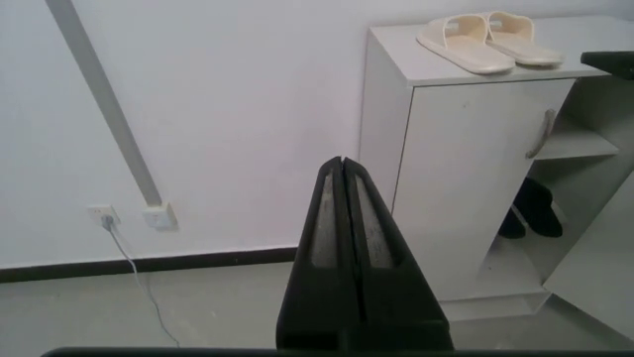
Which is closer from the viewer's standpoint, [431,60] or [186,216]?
[431,60]

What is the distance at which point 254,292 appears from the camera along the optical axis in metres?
0.914

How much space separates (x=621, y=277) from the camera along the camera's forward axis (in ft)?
2.037

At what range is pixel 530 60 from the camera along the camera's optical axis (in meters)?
0.413

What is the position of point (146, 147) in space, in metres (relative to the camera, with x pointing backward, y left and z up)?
(-0.700, 0.365, 0.079)

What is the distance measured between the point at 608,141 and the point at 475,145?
35.2 cm

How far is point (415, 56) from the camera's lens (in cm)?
46.2

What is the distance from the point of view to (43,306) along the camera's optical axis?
0.881 meters

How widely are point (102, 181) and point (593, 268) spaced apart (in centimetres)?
109.9

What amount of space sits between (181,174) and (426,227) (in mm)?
551

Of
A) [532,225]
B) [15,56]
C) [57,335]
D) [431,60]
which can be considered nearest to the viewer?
[431,60]

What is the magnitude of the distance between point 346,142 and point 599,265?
23.12 inches

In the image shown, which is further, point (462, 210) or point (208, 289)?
point (208, 289)

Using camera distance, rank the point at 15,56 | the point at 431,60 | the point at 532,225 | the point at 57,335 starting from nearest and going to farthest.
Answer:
the point at 431,60 → the point at 15,56 → the point at 532,225 → the point at 57,335

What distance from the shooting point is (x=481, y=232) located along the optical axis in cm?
61.6

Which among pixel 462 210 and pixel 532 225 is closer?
pixel 462 210

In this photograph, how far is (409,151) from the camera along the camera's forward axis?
0.465 metres

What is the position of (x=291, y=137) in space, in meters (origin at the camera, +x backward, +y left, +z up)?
(-0.723, 0.048, 0.103)

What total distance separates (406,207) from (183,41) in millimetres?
495

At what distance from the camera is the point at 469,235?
619mm

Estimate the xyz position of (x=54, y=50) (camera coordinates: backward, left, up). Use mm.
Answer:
(-564, 458, 237)

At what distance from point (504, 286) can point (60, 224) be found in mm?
1136

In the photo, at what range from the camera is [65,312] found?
87.0 cm
